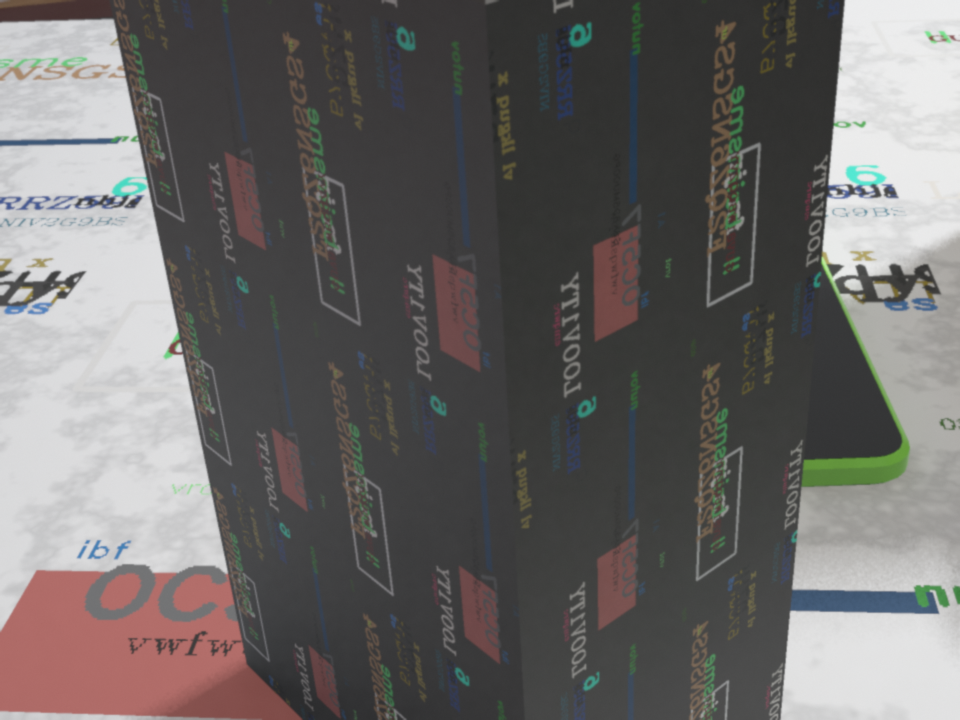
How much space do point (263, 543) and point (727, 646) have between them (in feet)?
0.288

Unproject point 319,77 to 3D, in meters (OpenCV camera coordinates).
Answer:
(-0.021, -0.036, 0.165)

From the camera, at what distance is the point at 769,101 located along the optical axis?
17.3 centimetres

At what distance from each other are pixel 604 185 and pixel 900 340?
0.250 meters

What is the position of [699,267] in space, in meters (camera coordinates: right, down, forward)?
(0.030, -0.013, 0.176)

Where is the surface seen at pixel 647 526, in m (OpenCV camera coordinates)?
(0.025, 0.025, 0.192)

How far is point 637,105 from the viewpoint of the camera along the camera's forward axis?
156 millimetres

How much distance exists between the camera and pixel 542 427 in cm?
16.7

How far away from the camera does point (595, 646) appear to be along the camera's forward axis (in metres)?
0.194

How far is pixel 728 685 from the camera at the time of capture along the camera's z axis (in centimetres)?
22.8

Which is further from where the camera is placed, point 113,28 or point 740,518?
point 113,28

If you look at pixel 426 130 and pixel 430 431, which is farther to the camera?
pixel 430 431

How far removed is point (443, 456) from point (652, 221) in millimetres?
43

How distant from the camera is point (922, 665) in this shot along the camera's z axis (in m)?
0.270

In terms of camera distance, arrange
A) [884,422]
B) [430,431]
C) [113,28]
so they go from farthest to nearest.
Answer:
[113,28]
[884,422]
[430,431]

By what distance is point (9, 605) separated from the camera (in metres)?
0.303

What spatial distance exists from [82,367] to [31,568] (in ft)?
0.314

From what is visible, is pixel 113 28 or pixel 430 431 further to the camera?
pixel 113 28

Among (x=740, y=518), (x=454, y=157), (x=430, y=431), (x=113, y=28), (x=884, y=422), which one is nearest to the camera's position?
(x=454, y=157)

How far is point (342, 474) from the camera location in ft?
0.674

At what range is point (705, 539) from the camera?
20.4 centimetres

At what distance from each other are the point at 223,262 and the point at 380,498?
4.7 cm

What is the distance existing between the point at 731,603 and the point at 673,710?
2.1 centimetres
